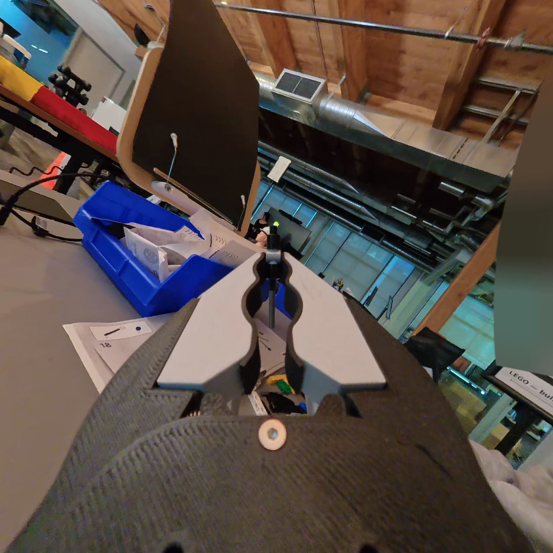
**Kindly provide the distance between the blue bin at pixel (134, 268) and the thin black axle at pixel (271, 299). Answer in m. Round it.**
0.2 metres

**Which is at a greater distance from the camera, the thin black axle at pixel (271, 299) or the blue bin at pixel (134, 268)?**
the blue bin

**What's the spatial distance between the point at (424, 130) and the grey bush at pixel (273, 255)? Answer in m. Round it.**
3.3 metres

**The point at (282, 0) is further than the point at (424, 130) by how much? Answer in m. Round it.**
0.4 metres

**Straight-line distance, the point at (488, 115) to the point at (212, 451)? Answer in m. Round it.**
3.9 metres

